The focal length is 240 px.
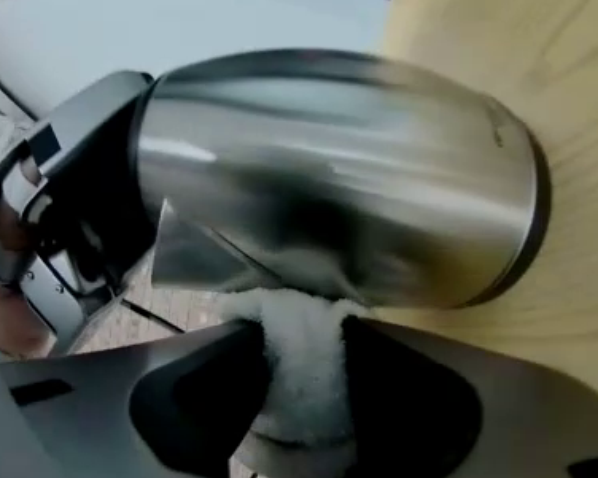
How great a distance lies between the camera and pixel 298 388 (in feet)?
0.319

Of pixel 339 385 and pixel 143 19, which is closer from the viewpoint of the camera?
pixel 339 385

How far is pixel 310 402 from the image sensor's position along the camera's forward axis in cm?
9.5

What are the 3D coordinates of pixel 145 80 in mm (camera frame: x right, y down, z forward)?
(-84, -82, 99)

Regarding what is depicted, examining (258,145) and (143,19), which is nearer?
(258,145)

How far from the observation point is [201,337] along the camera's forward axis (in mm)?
79

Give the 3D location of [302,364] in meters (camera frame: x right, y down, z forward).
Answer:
(0.001, 0.054, 0.099)

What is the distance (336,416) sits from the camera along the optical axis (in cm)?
9.2

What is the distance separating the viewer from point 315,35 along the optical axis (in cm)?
54.9

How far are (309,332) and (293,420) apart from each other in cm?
4.0

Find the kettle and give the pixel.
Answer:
[341, 175]

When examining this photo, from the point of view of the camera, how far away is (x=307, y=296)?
0.102m

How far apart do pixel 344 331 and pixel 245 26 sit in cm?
81.3

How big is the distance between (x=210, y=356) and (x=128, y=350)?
25 millimetres

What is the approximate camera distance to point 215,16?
505mm

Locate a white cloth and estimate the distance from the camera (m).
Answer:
(299, 388), 0.097 m

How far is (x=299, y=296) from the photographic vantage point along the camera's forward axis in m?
0.102

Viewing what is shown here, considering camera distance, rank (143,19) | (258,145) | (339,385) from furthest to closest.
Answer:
(143,19)
(339,385)
(258,145)

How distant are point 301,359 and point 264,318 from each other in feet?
0.077
